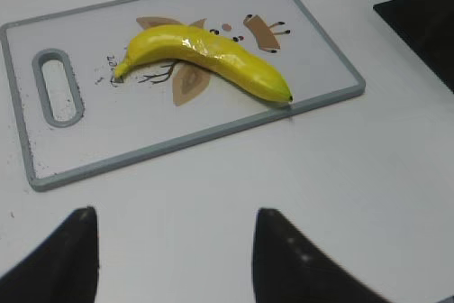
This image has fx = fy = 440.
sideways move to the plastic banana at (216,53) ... right: 5 centimetres
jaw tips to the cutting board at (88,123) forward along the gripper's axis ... 32 centimetres
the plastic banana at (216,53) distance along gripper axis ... 36 centimetres
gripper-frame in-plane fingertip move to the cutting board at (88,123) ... left: 9 centimetres, down: 9 centimetres
